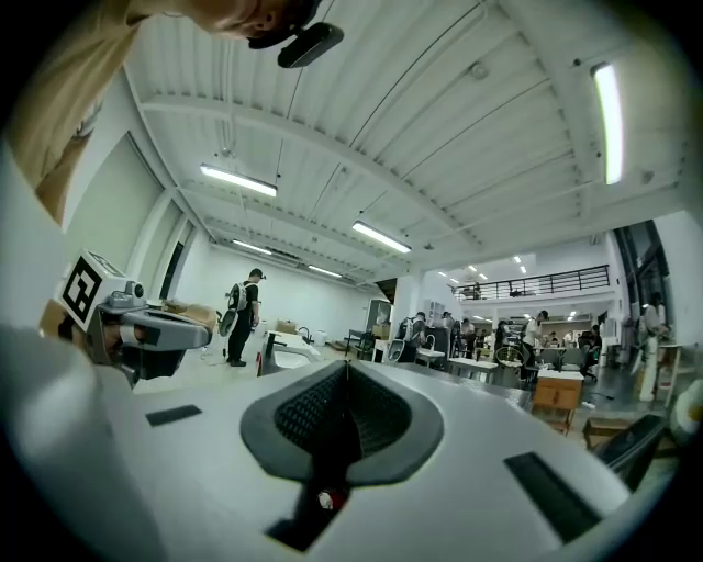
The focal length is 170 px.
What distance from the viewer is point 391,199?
7.651ft

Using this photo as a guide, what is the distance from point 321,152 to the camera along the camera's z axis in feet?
5.011

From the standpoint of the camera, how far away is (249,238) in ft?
13.920

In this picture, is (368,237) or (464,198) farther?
(368,237)

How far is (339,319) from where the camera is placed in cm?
524.4

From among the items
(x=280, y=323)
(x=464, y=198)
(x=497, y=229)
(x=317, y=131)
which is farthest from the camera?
(x=280, y=323)

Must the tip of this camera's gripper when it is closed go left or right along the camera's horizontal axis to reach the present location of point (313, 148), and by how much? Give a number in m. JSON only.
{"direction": "left", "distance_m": 0.383}

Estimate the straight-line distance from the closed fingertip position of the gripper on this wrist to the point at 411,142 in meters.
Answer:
2.067

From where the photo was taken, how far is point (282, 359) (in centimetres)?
118.5

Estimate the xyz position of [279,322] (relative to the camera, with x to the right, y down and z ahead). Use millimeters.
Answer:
(-2183, 1358, 4840)

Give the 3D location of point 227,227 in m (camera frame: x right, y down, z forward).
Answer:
(-3.405, -1.397, 3.950)

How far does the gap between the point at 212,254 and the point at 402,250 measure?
5.600 metres

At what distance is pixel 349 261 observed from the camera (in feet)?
16.787

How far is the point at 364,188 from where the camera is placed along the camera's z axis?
7.319 feet

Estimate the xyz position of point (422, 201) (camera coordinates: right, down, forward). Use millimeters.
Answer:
(962, -1031, 2041)

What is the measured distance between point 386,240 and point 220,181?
10.689 feet

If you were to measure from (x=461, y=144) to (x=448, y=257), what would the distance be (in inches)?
102.55

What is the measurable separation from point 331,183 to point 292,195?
80.9 cm

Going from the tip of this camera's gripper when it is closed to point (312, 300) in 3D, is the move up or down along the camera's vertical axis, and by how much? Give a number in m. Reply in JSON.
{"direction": "down", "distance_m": 0.640}

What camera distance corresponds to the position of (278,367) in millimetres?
1013

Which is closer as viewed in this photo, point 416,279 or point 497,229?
point 497,229

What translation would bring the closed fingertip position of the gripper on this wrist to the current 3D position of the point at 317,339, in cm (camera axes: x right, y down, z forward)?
(-102.1, 189.1, 494.1)

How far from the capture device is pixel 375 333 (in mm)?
4651

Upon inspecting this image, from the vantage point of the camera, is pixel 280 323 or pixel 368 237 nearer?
pixel 368 237

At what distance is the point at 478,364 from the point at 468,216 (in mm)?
2359

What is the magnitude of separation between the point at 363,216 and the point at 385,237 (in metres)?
0.563

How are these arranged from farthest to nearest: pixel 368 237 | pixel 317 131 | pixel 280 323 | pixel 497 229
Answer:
pixel 280 323
pixel 368 237
pixel 497 229
pixel 317 131
